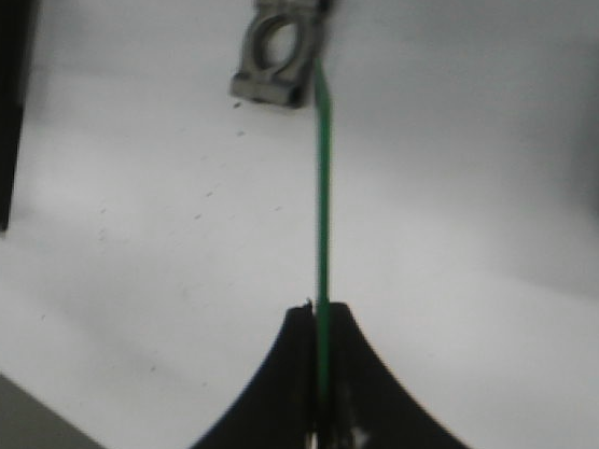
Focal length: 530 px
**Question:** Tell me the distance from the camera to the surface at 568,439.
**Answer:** 18.4 centimetres.

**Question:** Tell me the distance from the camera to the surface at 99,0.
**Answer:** 34.5 centimetres.

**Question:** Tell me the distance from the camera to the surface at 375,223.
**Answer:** 22.7 centimetres.

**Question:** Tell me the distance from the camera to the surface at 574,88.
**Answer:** 18.3 centimetres.

